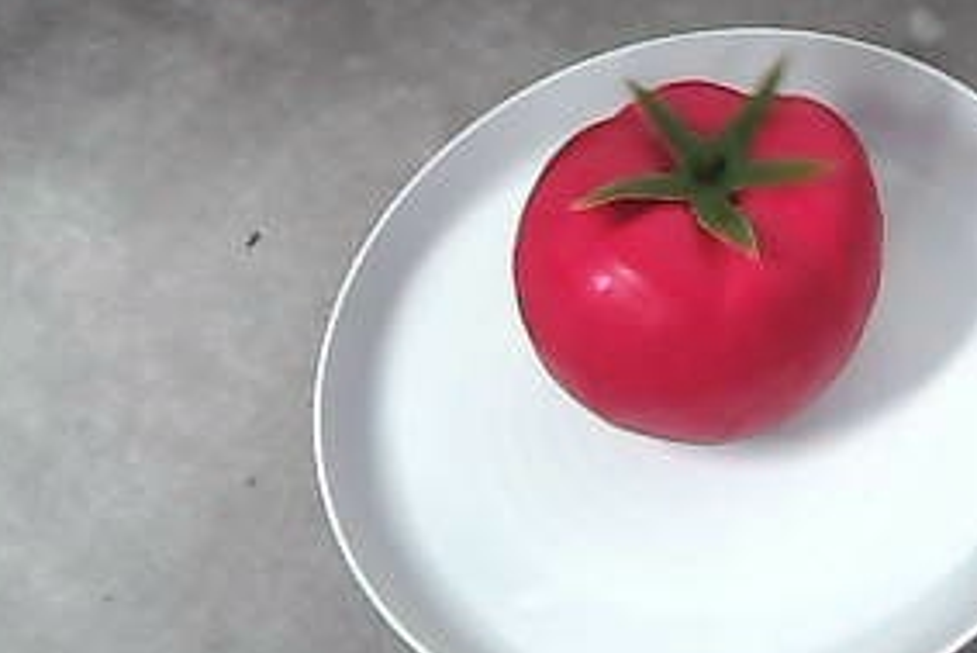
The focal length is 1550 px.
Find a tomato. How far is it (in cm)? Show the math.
Pixel: (702, 229)
Endpoints: (516, 288), (878, 236)
Size in pixels = sqrt((878 - 516)^2 + (288 - 236)^2) = 366 px
Physical size: about 7.7 cm
Distance = focal length * physical size / size in pixels = 1550 * 7.7 / 366 = 32.6 cm
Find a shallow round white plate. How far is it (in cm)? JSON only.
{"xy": [626, 585], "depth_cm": 36.6}
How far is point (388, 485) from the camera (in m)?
0.395
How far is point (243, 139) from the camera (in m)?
0.467
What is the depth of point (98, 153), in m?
0.487
